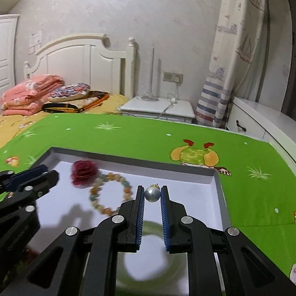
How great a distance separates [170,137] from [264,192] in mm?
243

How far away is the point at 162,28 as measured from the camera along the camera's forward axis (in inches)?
39.33

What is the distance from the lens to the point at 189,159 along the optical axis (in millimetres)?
282

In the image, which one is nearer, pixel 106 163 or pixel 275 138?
pixel 106 163

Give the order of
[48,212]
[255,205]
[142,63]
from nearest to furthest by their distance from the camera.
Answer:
[48,212] → [255,205] → [142,63]

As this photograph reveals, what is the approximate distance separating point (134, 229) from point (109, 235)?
15 millimetres

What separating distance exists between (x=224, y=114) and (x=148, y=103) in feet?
1.957

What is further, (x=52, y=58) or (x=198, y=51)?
(x=52, y=58)

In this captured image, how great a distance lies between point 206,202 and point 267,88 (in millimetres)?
932

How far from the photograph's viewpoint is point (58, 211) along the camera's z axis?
0.541 feet

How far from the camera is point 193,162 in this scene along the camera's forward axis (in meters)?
0.276

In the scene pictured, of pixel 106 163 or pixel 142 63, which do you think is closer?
pixel 106 163

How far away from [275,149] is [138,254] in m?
0.477

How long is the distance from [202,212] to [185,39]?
1.354 metres

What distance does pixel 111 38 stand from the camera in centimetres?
110.7

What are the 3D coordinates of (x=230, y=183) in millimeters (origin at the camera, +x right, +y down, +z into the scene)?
(144, 60, 228)

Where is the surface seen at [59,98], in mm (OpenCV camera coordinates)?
(-667, -382, 950)

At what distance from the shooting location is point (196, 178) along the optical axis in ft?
0.718

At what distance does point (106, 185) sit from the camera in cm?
20.6

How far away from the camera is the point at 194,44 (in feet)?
3.368

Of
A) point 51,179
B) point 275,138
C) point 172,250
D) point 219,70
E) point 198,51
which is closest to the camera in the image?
point 172,250

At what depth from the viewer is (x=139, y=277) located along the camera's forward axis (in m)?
0.107

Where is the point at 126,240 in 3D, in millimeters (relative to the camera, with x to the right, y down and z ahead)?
(-11, 47, 65)
